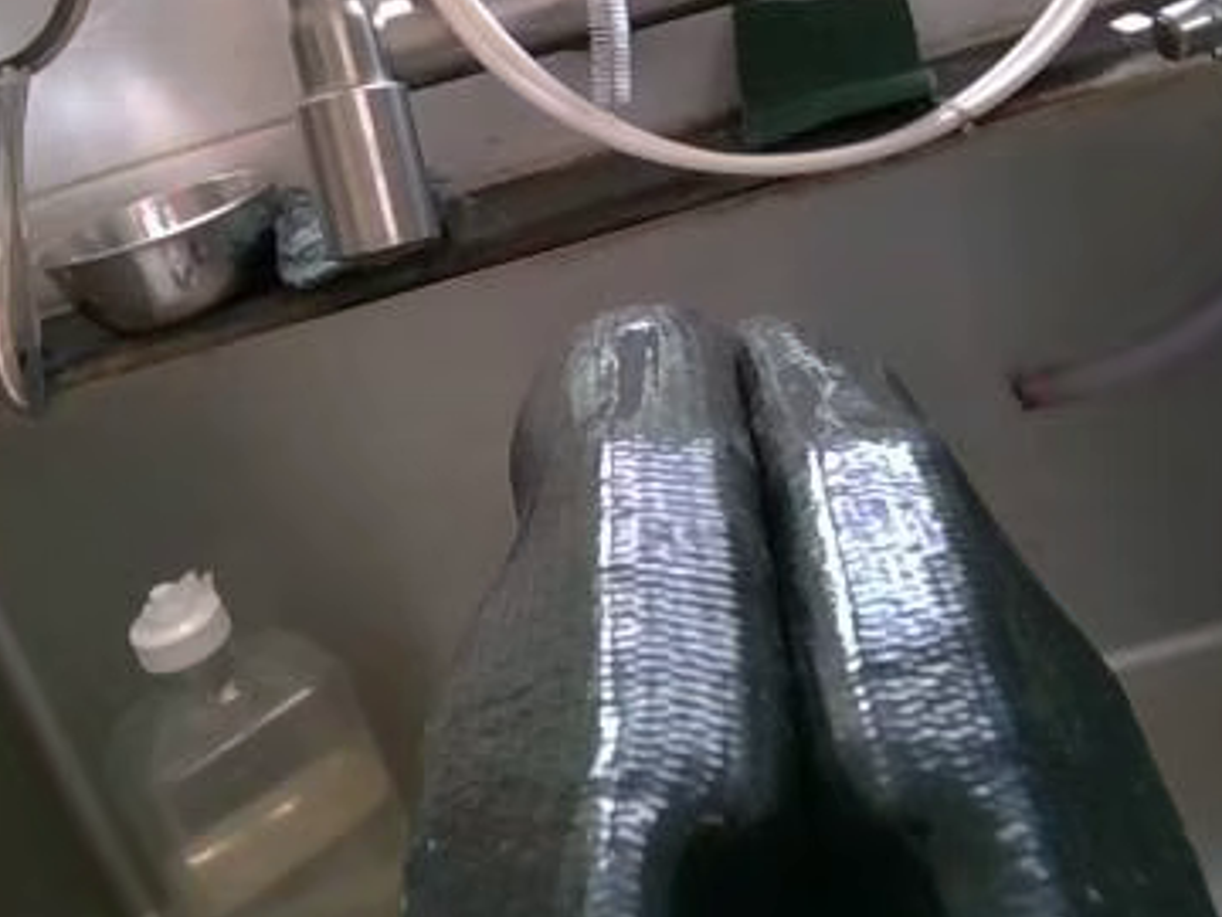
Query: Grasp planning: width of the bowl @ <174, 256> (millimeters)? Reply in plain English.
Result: Roughly 75mm.
